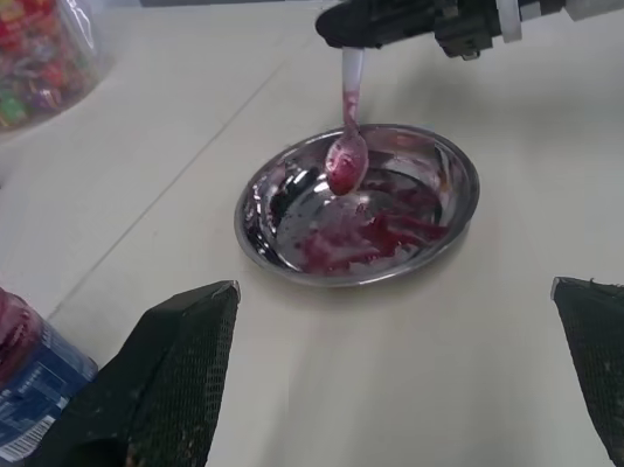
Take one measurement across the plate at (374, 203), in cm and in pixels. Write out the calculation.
Real size ≈ 13.6 cm
Edges: (235, 223), (479, 189)
Size in pixels = √((479 − 235)² + (223 − 189)²) = 246 px
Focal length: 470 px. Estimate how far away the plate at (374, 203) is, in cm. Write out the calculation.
Depth = focal length × real size / size in pixels = 470 × 13.6 / 246 = 26.0 cm
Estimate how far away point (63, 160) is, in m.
0.401
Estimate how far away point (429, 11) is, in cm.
25.2
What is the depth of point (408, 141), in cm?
28.5
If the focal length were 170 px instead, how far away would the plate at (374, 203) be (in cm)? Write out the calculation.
Depth = focal length × real size / size in pixels = 170 × 13.6 / 246 = 9.4 cm
